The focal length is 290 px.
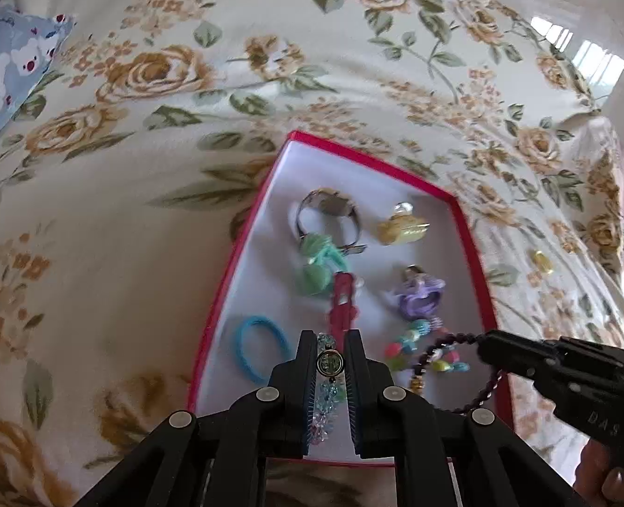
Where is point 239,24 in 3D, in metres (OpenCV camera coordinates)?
(-0.129, -0.390, 0.368)

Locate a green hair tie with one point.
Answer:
(318, 263)

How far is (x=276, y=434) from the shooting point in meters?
0.065

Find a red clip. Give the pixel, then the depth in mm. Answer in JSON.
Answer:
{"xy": [342, 306], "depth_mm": 201}

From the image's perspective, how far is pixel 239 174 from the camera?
281 mm

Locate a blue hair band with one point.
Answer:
(258, 351)

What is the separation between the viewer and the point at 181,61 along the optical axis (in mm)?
367

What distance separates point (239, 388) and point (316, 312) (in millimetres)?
80

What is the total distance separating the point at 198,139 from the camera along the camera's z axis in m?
0.321

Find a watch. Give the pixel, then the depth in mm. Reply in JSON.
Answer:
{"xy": [328, 215], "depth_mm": 283}

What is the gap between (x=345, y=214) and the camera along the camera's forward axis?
282 millimetres

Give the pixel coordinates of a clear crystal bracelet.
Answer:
(329, 362)

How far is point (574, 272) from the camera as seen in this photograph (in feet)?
1.256

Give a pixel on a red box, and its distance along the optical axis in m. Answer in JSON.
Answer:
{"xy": [372, 162], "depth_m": 0.334}

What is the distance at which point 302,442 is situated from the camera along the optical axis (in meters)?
0.063

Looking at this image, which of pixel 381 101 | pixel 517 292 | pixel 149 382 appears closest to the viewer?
pixel 149 382

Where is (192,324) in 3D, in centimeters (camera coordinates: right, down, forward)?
(-8.1, 4.6, 17.9)

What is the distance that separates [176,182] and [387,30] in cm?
49.1

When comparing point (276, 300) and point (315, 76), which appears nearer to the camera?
point (276, 300)

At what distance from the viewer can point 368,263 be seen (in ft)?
0.850

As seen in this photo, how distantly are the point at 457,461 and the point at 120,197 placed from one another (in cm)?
30.6

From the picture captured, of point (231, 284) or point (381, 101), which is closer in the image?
point (231, 284)
